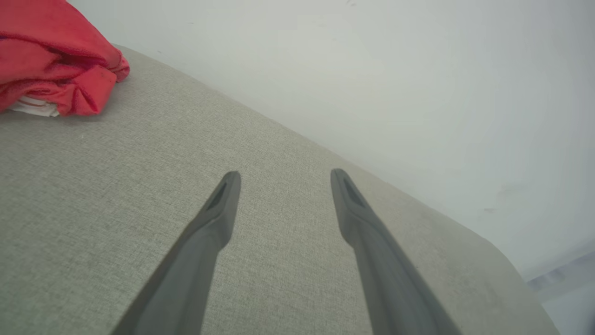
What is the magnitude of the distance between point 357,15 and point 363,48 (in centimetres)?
7.2

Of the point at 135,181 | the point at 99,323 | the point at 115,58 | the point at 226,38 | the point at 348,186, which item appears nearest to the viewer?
the point at 348,186

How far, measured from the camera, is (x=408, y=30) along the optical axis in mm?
516

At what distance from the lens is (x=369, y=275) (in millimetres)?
63

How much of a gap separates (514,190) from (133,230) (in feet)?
3.257

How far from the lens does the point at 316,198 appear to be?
0.330m

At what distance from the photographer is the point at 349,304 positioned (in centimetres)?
23.4

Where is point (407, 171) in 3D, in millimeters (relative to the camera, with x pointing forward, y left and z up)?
(713, -349, -39)

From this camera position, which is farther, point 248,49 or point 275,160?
point 248,49

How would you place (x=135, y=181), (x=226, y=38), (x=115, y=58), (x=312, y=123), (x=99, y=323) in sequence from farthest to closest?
1. (x=312, y=123)
2. (x=226, y=38)
3. (x=115, y=58)
4. (x=135, y=181)
5. (x=99, y=323)

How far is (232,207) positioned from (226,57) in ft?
1.942

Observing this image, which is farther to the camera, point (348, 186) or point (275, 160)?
point (275, 160)

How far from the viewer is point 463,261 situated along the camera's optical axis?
0.405 metres

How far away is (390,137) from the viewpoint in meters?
0.657

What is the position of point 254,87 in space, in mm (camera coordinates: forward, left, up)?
(620, 114, 194)

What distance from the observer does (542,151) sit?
0.633 metres

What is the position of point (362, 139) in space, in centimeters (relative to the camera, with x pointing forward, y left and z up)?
(67.1, -19.2, 5.6)

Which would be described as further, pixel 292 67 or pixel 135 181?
pixel 292 67

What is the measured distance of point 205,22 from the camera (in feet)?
1.795

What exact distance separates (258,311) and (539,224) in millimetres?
1086

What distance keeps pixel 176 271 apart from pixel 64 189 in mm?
206

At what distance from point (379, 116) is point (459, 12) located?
28.2cm

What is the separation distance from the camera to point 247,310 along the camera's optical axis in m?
0.188
